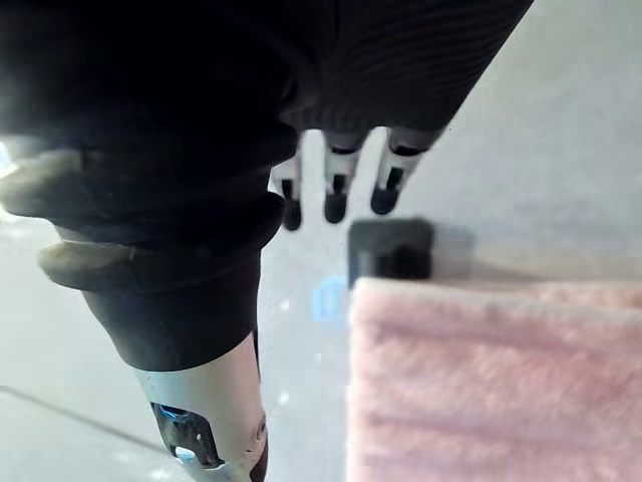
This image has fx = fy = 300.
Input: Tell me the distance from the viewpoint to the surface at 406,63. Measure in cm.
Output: Estimated at 6.6 cm.
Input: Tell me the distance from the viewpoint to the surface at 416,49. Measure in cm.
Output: Estimated at 6.2 cm.
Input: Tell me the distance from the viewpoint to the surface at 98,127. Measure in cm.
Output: Estimated at 4.1 cm.
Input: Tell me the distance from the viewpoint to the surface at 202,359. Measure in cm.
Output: Estimated at 7.2 cm.
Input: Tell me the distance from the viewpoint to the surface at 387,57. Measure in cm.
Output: Estimated at 6.4 cm.
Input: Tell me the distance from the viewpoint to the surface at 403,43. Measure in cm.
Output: Estimated at 6.0 cm.
